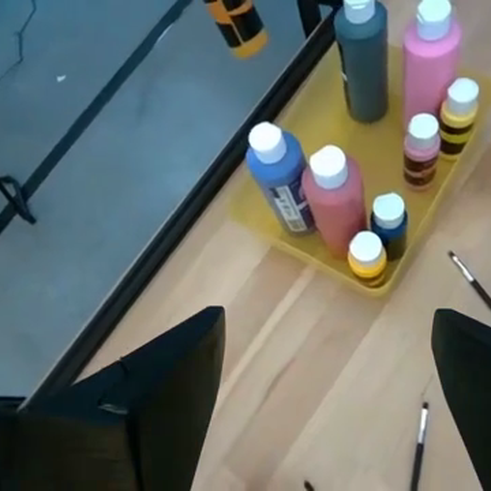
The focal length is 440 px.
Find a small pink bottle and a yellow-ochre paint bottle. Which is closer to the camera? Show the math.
Small pink bottle: pixel (332, 176), depth ≈ 33.6 cm
Yellow-ochre paint bottle: pixel (460, 108), depth ≈ 41.3 cm
Compare the depths: 33.6 < 41.3
Closer to the camera: small pink bottle
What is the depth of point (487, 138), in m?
0.491
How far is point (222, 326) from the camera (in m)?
0.103
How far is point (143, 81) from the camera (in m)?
1.815
